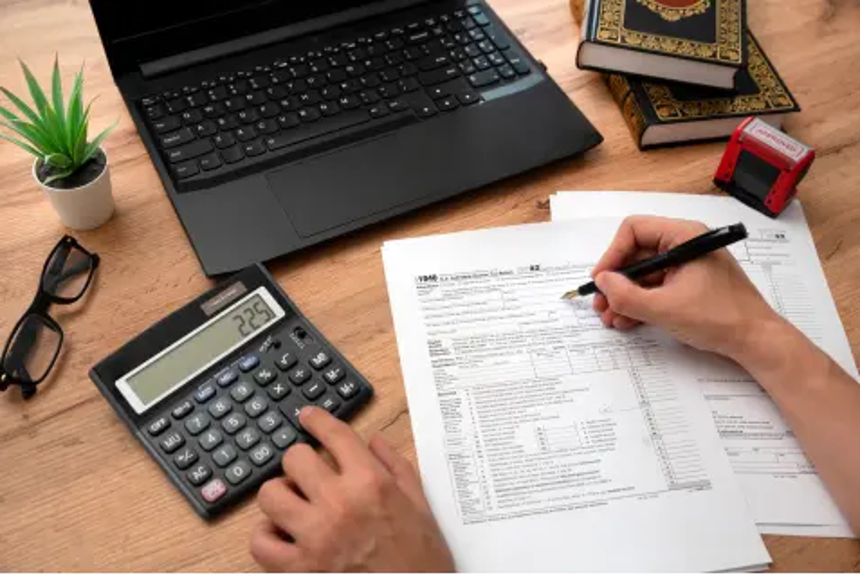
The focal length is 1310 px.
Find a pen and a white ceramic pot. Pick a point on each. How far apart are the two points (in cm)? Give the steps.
Pen: at (673, 256), depth ≈ 95.2 cm
White ceramic pot: at (82, 200), depth ≈ 97.8 cm
Offset in the image plane ≈ 44.0 cm
Depth offset = 97.8 - 95.2 = 2.6 cm
Straight-line distance = √(offset in the image plane² + depth offset²) = √(44.0² + 2.6²) = 44.1 cm
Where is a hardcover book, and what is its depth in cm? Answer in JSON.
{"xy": [702, 103], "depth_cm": 109.8}
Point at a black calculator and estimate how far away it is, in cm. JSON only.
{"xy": [228, 388], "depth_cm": 91.1}
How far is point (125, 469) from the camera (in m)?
0.891
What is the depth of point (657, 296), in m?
0.948
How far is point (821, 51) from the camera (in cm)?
119.9
